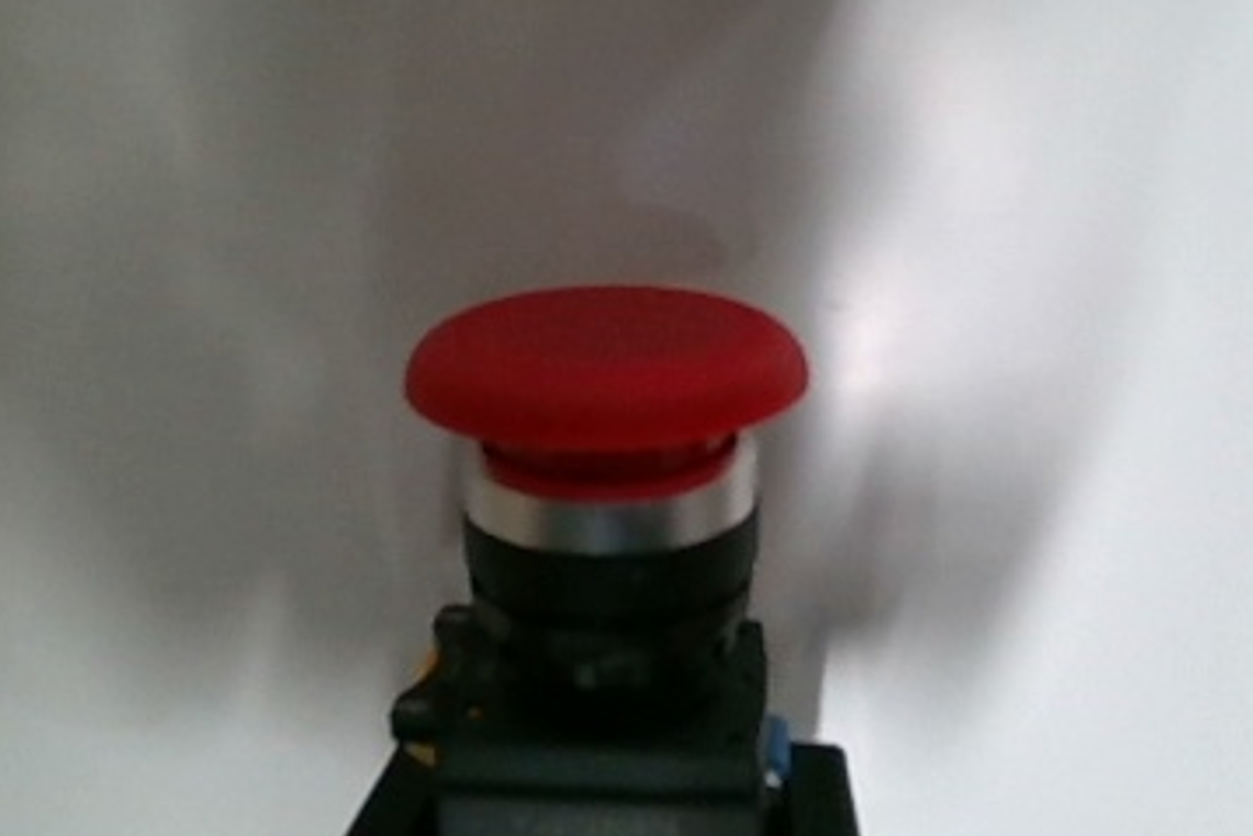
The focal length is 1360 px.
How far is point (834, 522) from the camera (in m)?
0.174
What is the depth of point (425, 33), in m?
0.160
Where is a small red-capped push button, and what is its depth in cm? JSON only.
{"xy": [593, 390], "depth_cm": 11.9}
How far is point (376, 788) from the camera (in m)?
0.143
